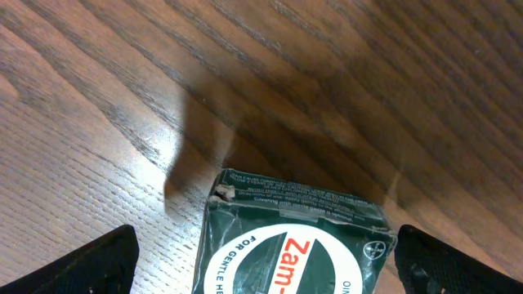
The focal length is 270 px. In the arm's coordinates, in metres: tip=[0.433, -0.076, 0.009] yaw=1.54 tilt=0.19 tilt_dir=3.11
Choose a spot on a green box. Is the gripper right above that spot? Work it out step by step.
Green box: at (291, 240)
Spot straight below the gripper: (261, 241)
Gap right in the image ≈ 0.010 m
Gap up in the image ≈ 0.005 m
Image right, in the arm's axes = (cos(yaw), sin(yaw)) = (cos(1.54), sin(1.54)) = (0.031, 1.000)
Image up, in the arm's axes = (-sin(yaw), cos(yaw)) = (-1.000, 0.031)
Move = gap right · image right + gap up · image up = 0.010 · (0.031, 1.000) + 0.005 · (-1.000, 0.031) = (-0.005, 0.010) m
Goal = tip + move = (0.433, -0.076) + (-0.005, 0.010) = (0.428, -0.066) m
Length of the move = √((-0.005)² + 0.010²) = 0.011 m
Lined up (within 0.02 m)? 0.011 < 0.02, so yes
